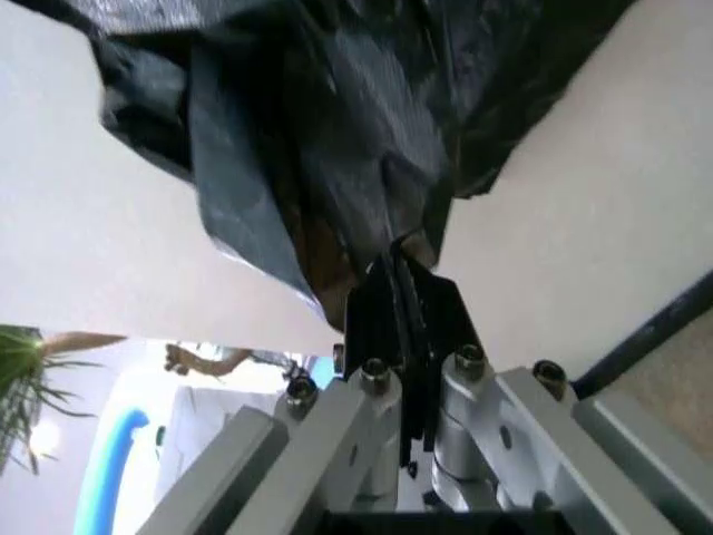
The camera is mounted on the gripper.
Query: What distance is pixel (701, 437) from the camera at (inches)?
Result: approx. 20.8 inches
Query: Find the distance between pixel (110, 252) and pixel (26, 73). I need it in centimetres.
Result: approx. 20.8 centimetres
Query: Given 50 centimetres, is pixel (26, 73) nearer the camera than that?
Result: yes
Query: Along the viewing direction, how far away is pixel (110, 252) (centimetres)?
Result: approx. 49.1 centimetres
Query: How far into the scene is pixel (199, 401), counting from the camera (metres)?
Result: approx. 1.189 metres
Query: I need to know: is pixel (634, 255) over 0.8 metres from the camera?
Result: no
